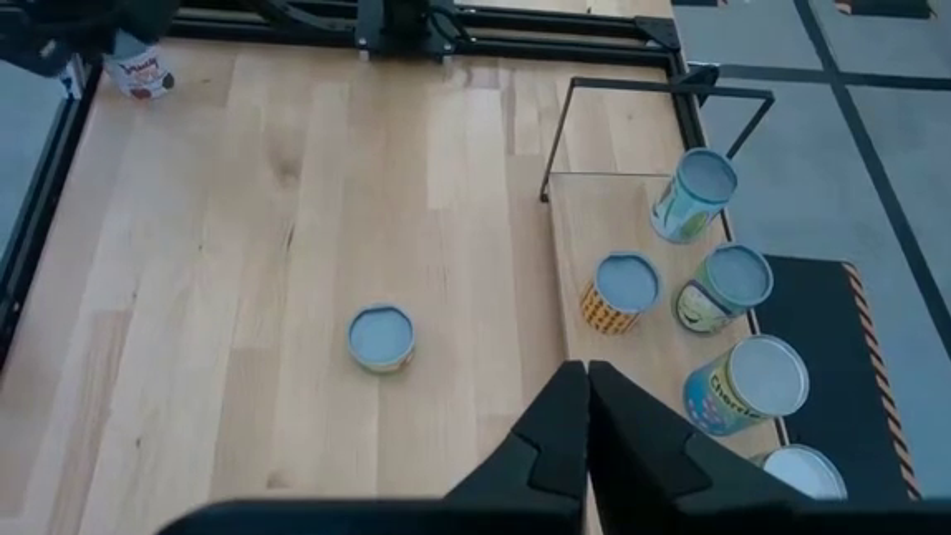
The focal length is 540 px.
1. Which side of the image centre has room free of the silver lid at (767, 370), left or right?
left
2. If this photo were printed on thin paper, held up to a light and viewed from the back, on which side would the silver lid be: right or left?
left
